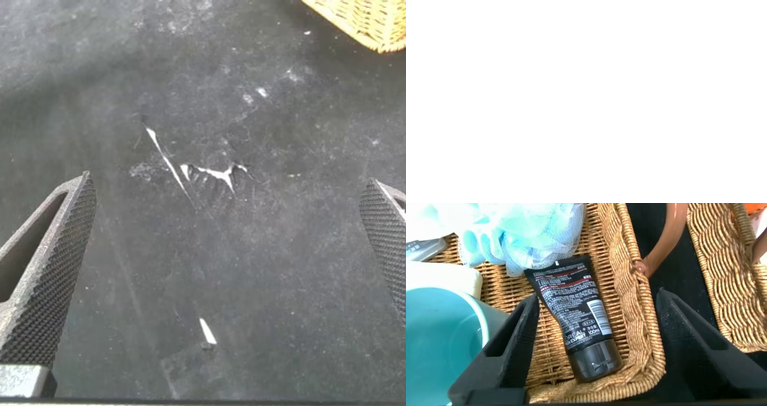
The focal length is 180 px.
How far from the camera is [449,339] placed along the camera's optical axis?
162 mm

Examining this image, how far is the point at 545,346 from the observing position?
0.204 meters

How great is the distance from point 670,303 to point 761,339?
0.150 m

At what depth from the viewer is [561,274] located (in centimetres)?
19.2

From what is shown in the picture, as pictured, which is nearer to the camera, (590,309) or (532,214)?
(532,214)

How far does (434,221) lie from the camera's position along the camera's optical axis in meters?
0.187

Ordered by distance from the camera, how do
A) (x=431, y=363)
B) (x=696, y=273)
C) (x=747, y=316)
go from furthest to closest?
1. (x=696, y=273)
2. (x=747, y=316)
3. (x=431, y=363)

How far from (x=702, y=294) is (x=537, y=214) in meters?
0.215

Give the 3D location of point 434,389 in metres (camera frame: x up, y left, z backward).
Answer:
(-0.063, 0.109, -0.133)

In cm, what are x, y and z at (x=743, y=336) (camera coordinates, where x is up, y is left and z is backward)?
(-3.4, -17.0, -19.1)

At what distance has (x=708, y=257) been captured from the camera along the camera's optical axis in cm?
22.4

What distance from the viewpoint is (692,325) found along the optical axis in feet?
0.283

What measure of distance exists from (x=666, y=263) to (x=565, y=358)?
0.581 feet

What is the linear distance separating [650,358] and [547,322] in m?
0.116

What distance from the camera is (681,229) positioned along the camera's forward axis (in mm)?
123

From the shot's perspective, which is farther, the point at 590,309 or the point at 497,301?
the point at 497,301

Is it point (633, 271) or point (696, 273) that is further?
point (696, 273)

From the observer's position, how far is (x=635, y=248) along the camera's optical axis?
16.6cm

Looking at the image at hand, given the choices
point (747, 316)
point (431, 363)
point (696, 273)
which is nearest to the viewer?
point (431, 363)

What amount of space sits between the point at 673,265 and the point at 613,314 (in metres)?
0.108

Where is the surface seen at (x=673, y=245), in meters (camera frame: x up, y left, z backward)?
(0.042, -0.065, -0.129)

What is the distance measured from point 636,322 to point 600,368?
0.054 metres

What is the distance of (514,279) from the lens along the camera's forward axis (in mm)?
217
